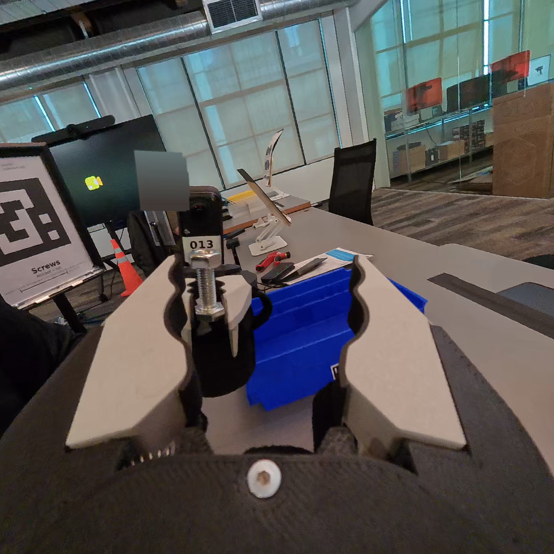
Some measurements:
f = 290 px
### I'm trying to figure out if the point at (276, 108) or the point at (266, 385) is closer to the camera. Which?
The point at (266, 385).

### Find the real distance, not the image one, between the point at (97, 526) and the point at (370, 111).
587 cm.

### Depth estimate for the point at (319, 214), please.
170 cm.

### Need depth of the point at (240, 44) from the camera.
451 cm.

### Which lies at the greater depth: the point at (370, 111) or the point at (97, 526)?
The point at (370, 111).

